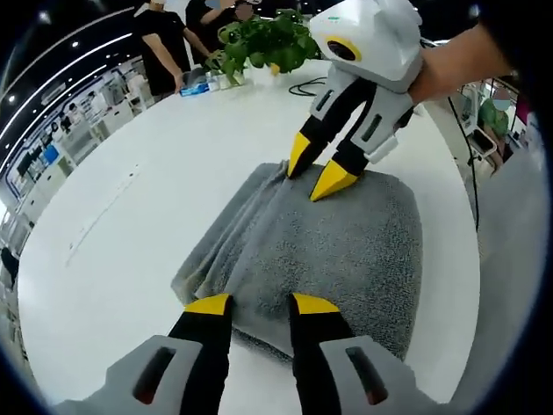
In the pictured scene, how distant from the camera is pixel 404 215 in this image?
143 mm

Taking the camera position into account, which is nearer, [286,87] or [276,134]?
[276,134]

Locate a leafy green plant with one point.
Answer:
[270, 41]

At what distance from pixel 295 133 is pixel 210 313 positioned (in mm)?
300

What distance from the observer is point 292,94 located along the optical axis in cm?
47.0

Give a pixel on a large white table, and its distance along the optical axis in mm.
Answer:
[170, 147], 329 mm

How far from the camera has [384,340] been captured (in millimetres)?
84

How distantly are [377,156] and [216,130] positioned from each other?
12.62 inches

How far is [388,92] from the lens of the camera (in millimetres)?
106

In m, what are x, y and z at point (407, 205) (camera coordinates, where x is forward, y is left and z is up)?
(0.149, -0.128, 0.003)

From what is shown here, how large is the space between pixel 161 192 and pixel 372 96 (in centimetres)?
28.8

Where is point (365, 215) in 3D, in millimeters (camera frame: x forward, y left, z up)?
(151, -79, -7)

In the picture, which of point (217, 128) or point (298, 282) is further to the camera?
point (217, 128)

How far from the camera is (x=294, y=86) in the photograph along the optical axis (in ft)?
1.717

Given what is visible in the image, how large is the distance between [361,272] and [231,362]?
4.86 inches

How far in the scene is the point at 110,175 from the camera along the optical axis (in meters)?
0.307

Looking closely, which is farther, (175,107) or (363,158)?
(175,107)

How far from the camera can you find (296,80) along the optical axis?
0.600 metres

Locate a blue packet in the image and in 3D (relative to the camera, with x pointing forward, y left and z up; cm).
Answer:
(194, 90), at (61.6, 34.0, 49.9)

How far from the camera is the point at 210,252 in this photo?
13.9 centimetres

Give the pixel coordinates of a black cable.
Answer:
(314, 86)
